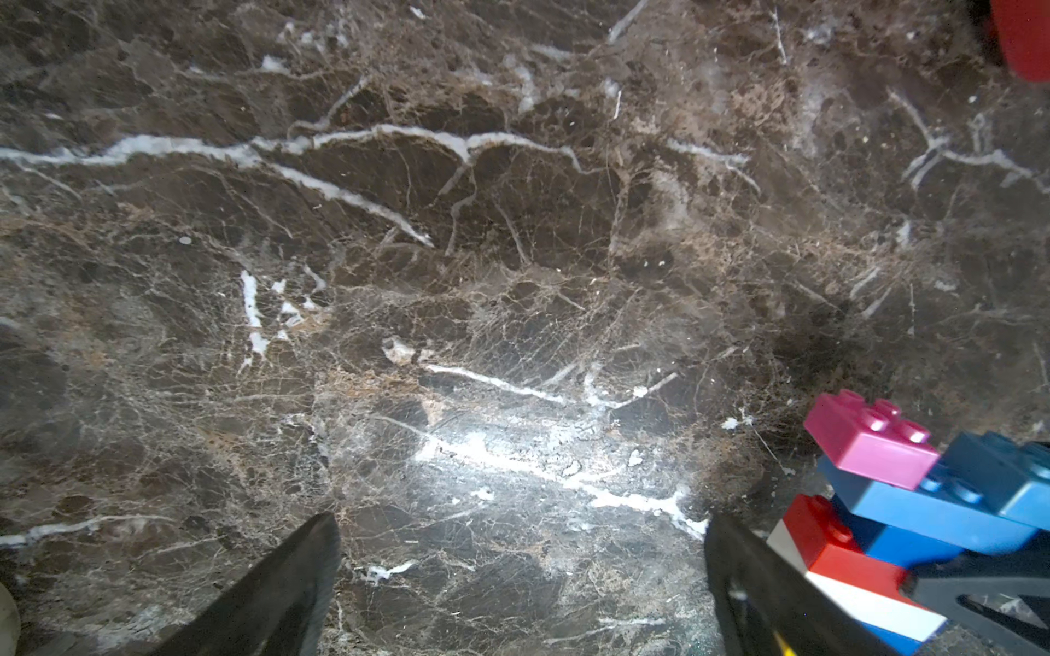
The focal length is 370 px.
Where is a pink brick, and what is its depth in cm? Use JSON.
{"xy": [876, 445], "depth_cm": 15.2}
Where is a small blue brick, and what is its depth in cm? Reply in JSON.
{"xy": [894, 545], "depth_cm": 17.1}
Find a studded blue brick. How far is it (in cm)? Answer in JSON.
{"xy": [942, 511], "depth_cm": 15.6}
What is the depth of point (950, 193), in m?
0.220
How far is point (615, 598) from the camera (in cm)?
24.0
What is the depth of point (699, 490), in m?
0.233
